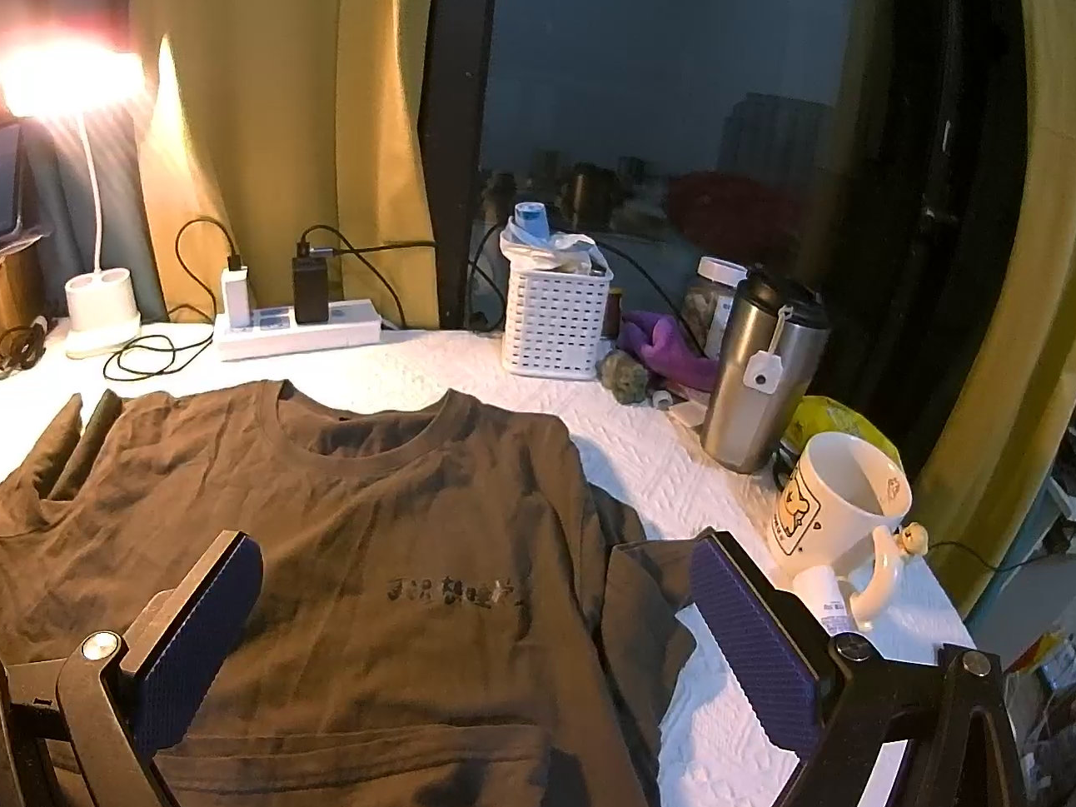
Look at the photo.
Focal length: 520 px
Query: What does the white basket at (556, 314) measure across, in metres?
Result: 0.097 m
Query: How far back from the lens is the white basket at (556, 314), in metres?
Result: 0.491 m
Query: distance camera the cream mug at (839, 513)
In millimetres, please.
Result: 269 mm
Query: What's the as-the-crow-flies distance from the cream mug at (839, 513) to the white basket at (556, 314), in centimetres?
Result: 31.4 cm
